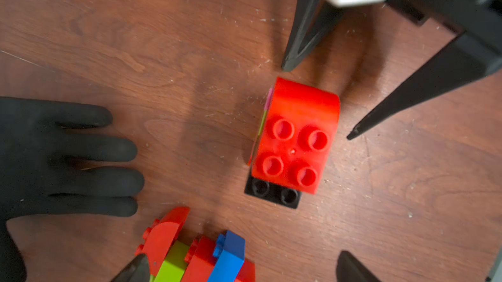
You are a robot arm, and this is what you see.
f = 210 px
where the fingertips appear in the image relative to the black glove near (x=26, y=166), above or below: below
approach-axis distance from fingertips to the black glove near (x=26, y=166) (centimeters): 8.7
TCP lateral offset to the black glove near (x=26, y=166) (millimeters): left: 183
